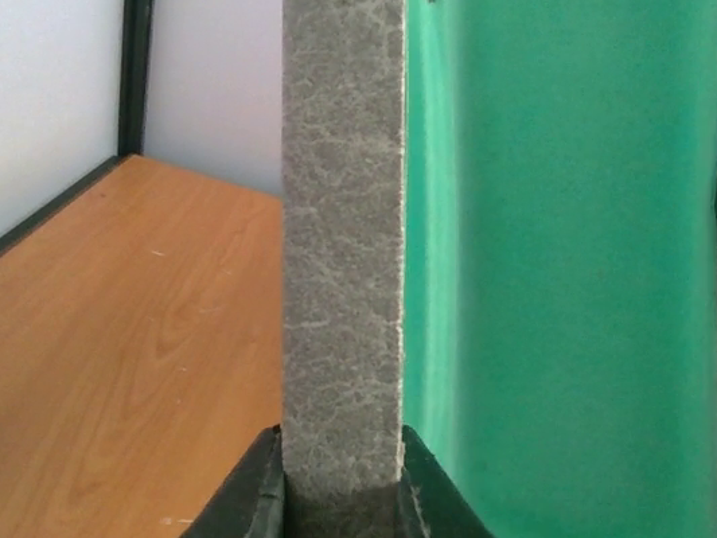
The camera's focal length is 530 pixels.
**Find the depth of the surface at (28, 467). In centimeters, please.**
34.5

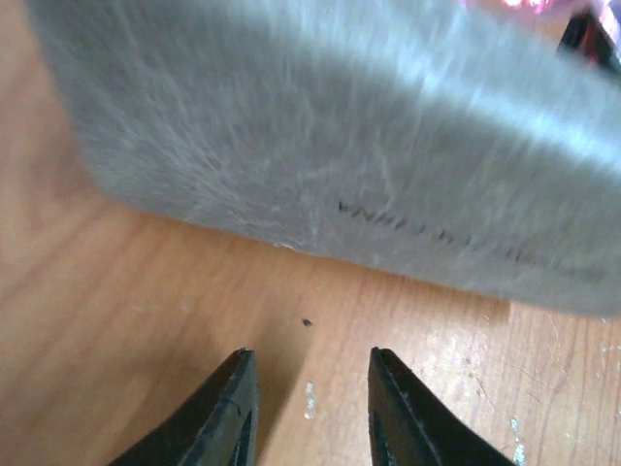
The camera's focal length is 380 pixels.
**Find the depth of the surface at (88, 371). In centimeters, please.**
9.2

